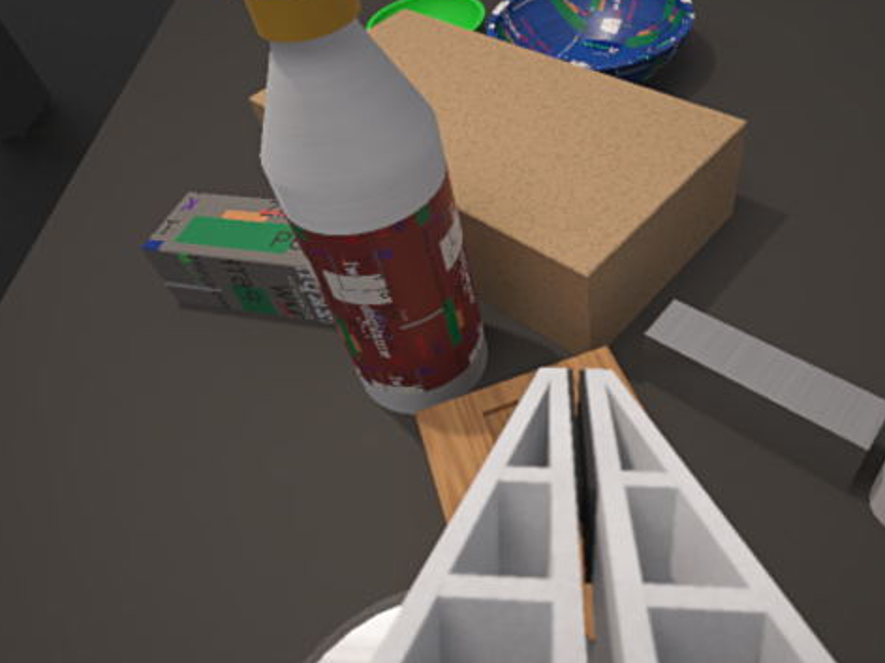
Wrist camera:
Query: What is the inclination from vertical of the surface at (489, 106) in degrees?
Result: 90
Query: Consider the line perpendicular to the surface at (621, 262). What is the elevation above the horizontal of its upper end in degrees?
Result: 0
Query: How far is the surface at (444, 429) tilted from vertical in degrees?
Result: 90
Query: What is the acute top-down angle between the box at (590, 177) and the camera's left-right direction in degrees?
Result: 45
